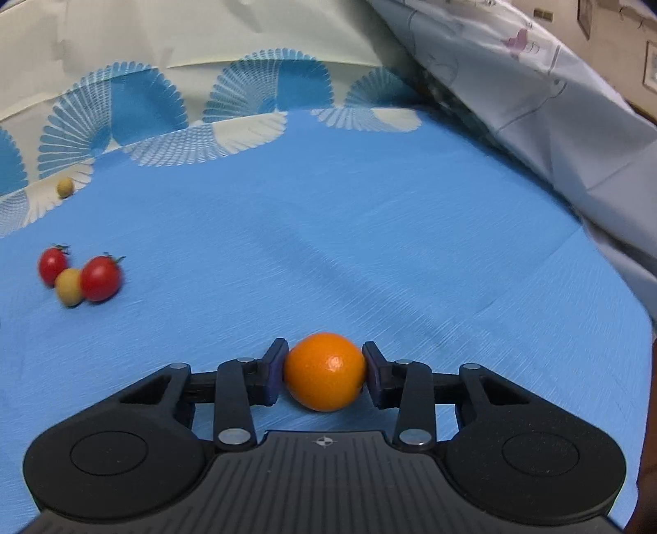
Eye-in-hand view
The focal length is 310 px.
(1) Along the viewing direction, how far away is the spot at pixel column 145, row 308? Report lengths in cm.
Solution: Around 18 centimetres
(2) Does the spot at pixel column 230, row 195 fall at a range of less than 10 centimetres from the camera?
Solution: No
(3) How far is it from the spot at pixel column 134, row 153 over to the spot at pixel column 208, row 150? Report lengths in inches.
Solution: Around 5 inches
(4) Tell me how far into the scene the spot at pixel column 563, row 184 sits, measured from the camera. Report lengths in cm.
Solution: Around 35 centimetres
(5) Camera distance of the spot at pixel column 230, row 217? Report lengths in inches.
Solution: Around 10 inches
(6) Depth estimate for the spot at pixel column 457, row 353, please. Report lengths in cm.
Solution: Around 17 centimetres
